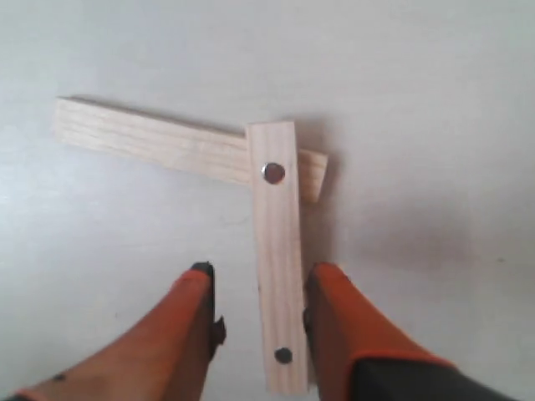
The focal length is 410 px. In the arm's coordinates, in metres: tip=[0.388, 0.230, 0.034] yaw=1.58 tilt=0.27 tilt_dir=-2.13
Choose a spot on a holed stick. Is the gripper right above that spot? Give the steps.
Holed stick: pixel (276, 251)
Spot straight below the gripper: (280, 258)
Offset right in the picture ≈ -0.002 m
Offset up in the picture ≈ 0.002 m
Picture right, in the arm's axes = (cos(yaw), sin(yaw)) = (cos(1.58), sin(1.58)) = (-0.009, 1.000)
Picture up, in the arm's axes = (-sin(yaw), cos(yaw)) = (-1.000, -0.009)
Move = offset right × picture right + offset up × picture up = -0.002 × (-0.009, 1.000) + 0.002 × (-1.000, -0.009) = (-0.002, -0.002) m
Goal = tip + move = (0.388, 0.230) + (-0.002, -0.002) = (0.386, 0.228) m
Length of the move = √((-0.002)² + (-0.002)²) = 0.003 m
Lined up (within 0.02 m)? 0.003 < 0.02, so yes
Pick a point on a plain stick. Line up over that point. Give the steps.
Plain stick: pixel (155, 140)
Spot straight below the gripper: (280, 258)
Offset right in the picture ≈ -0.053 m
Offset up in the picture ≈ 0.037 m
Picture right, in the arm's axes = (cos(yaw), sin(yaw)) = (cos(1.58), sin(1.58)) = (-0.009, 1.000)
Picture up, in the arm's axes = (-sin(yaw), cos(yaw)) = (-1.000, -0.009)
Move = offset right × picture right + offset up × picture up = -0.053 × (-0.009, 1.000) + 0.037 × (-1.000, -0.009) = (-0.037, -0.053) m
Goal = tip + move = (0.388, 0.230) + (-0.037, -0.053) = (0.351, 0.177) m
Length of the move = √((-0.037)² + (-0.053)²) = 0.065 m
Already lined up (within 0.02 m)? 0.065 ≥ 0.02, so no
